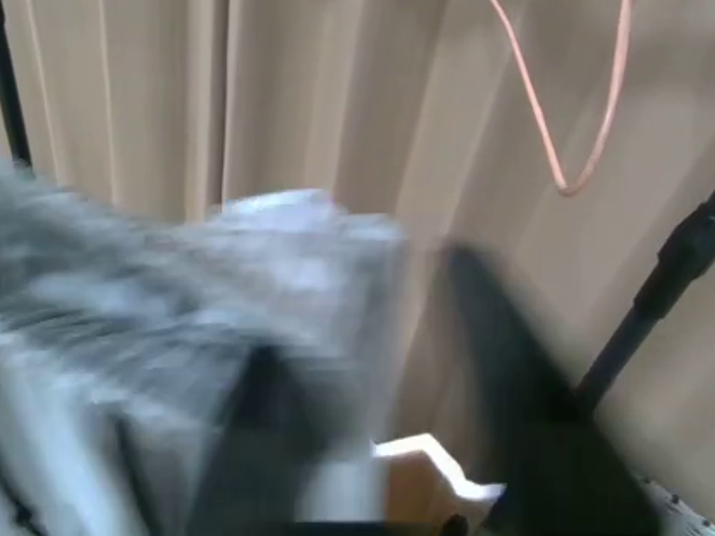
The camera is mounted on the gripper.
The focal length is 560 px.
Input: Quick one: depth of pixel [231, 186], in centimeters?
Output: 86.4
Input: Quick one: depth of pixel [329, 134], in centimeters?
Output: 76.6
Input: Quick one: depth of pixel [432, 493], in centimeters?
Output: 101.4
